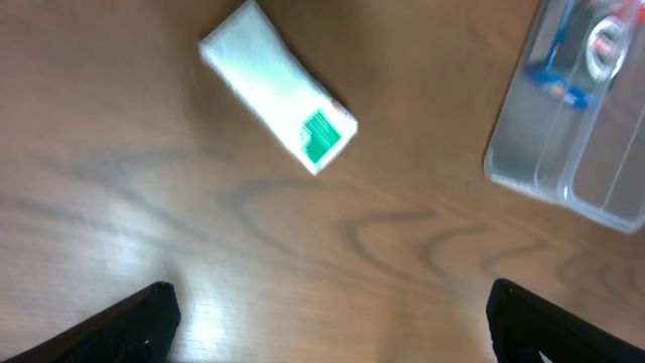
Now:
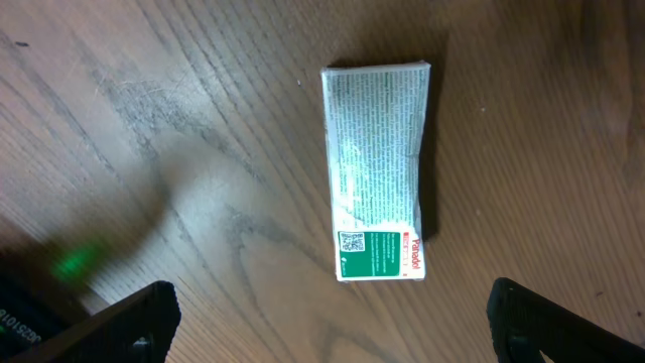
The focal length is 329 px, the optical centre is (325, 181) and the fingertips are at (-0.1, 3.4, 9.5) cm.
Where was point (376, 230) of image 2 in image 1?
[305, 115]
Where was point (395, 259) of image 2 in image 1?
[330, 126]
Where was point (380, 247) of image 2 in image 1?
[317, 125]
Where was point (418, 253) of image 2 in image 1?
[341, 109]
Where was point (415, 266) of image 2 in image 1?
[346, 119]
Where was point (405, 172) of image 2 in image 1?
[290, 65]
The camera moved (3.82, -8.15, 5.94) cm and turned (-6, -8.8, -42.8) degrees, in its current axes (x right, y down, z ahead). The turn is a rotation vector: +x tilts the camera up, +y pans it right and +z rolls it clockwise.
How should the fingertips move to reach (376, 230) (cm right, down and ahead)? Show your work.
Match in image 1: (305, 115)
Lens distortion: small
Without the rotation = (305, 115) rotated by (6, 8.8, 42.8) degrees = (416, 103)
Shift in y = 103 - 230 = -127 px
Pixels from centre = 103 - 181 = -78 px
Depth = (focal length * move down - pixels from centre * move ahead) / shift = (329 * (-8.15) - (-78) * 5.94) / (-127) = (-2681.35 - (-463.32)) / (-127) = -2218.03 / (-127) = 17.5 cm
Right of the camera = (x - centre x) * depth / focal length = (376 - 325) * 17.5 / 329 = 2.7 cm
Down from the camera = (y - centre y) * depth / focal length = (230 - 181) * 17.5 / 329 = 2.6 cm
From the fingertips = (right, down, depth) - fingertips = (2.7, 2.6, 17.5) - (-0.1, 3.4, 9.5) = (2.8, -0.8, 8.0) cm
Between the fingers? no
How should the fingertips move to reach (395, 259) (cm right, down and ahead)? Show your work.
Match in image 1: (330, 126)
Lens distortion: small
Without the rotation = (330, 126) rotated by (6, 8.8, 42.8) degrees = (428, 129)
Shift in y = 129 - 259 = -130 px
Pixels from centre = 129 - 181 = -52 px
Depth = (focal length * move down - pixels from centre * move ahead) / shift = (329 * (-8.15) - (-52) * 5.94) / (-130) = (-2681.35 - (-308.88)) / (-130) = -2372.47 / (-130) = 18.2 cm
Right of the camera = (x - centre x) * depth / focal length = (395 - 325) * 18.2 / 329 = 3.9 cm
Down from the camera = (y - centre y) * depth / focal length = (259 - 181) * 18.2 / 329 = 4.3 cm
From the fingertips = (right, down, depth) - fingertips = (3.9, 4.3, 18.2) - (-0.1, 3.4, 9.5) = (4.0, 0.9, 8.7) cm
Between the fingers? no
